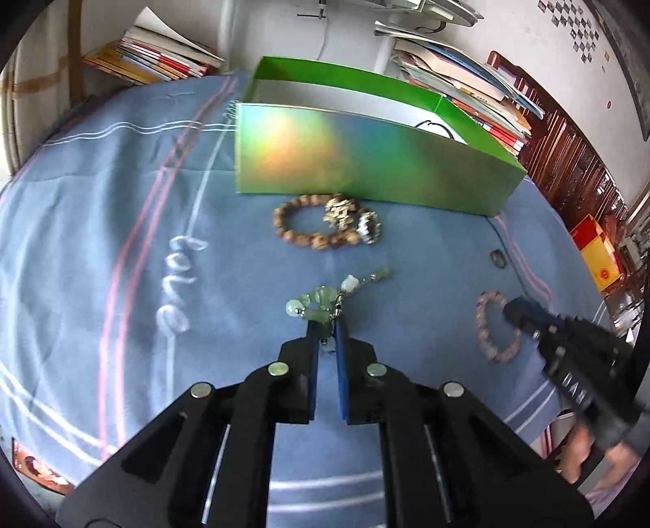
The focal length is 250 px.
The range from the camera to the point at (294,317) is 5.3 inches.
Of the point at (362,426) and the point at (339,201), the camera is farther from the point at (339,201).
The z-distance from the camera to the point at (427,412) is 2.4 inches.
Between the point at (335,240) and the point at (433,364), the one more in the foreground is the point at (433,364).
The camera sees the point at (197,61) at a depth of 12.3 inches.
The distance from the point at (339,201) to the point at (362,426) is 5.9 inches.
